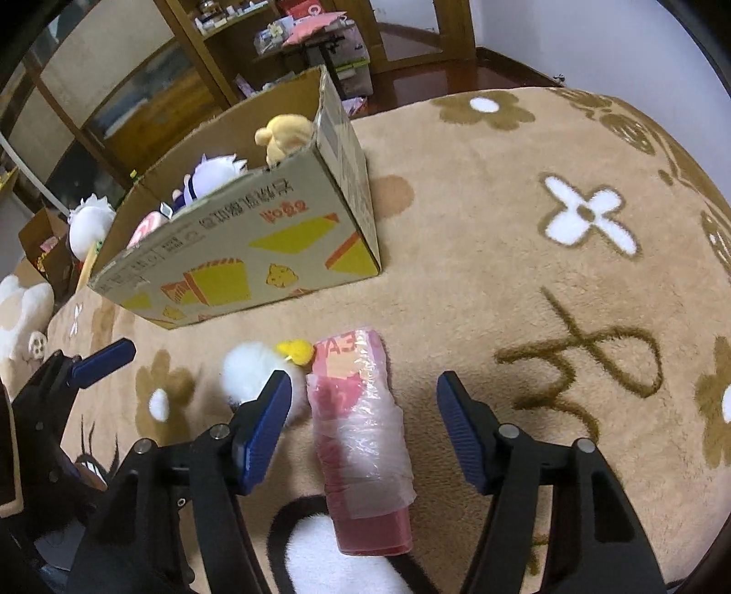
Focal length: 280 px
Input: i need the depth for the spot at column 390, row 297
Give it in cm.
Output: 18.6
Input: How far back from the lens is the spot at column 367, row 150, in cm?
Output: 26.0
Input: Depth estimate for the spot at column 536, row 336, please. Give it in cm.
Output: 14.6
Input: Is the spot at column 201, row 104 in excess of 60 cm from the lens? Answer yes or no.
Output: yes
